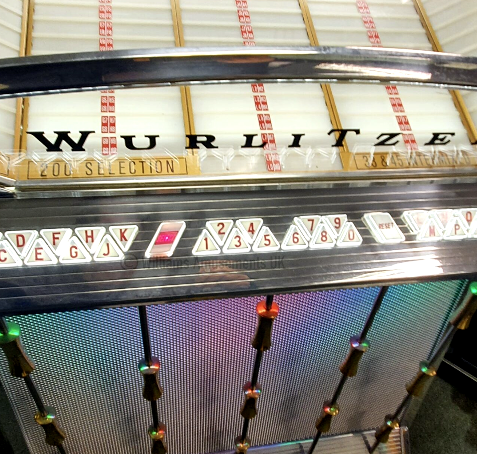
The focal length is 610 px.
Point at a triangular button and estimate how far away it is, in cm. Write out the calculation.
Pixel: (40, 254)
Endpoints: (27, 254), (55, 256)
Span in the image = sqrt((55 - 27)^2 + (256 - 254)^2) = 28 px
Real span: about 3.8 cm
Depth = focal length * real span / span in the image = 610 * 3.8 / 28 = 82.8 cm
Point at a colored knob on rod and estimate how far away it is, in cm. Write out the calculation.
Pixel: (264, 326)
Endpoints: (260, 350), (272, 301)
Span in the image = sqrt((272 - 260)^2 + (350 - 301)^2) = 50 px
Real span: about 7.0 cm
Depth = focal length * real span / span in the image = 610 * 7.0 / 50 = 85.4 cm
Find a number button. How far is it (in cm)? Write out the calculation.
Pixel: (236, 242)
Endpoints: (229, 252), (243, 233)
Span in the image = sqrt((243 - 229)^2 + (252 - 233)^2) = 24 px
Real span: about 3.4 cm
Depth = focal length * real span / span in the image = 610 * 3.4 / 24 = 86.4 cm
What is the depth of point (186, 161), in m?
0.97
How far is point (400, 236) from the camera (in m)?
0.91
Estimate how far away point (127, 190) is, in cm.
89.0
